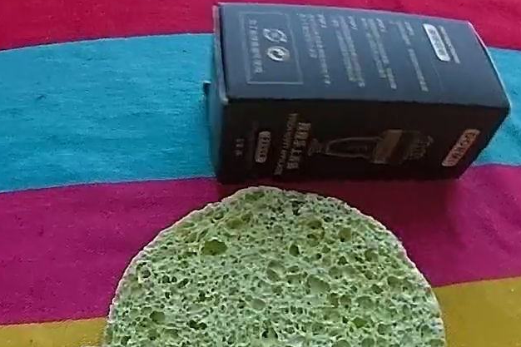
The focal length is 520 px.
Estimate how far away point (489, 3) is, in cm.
22.6
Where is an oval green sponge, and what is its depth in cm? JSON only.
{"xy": [277, 342], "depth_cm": 11.0}
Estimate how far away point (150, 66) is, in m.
0.172
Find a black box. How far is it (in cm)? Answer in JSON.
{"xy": [315, 91], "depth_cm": 12.5}
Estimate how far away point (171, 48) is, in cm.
17.7
